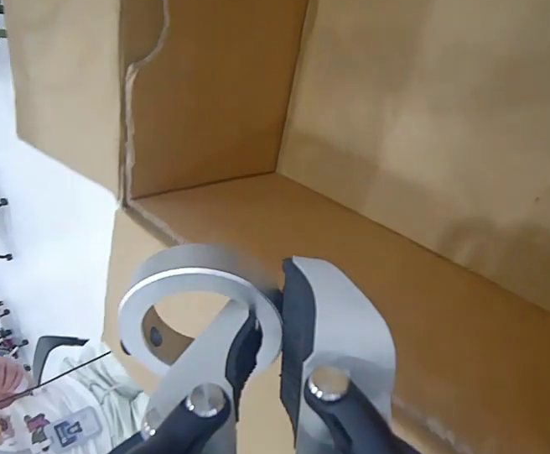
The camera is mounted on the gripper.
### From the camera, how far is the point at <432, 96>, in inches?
about 11.1 in

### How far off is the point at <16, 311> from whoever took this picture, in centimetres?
about 323.6 cm

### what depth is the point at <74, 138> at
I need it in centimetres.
about 30.0 cm

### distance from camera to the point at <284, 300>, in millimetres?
about 112 mm

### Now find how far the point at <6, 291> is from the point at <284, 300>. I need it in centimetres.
about 399.1 cm

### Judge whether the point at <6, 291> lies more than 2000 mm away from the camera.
yes

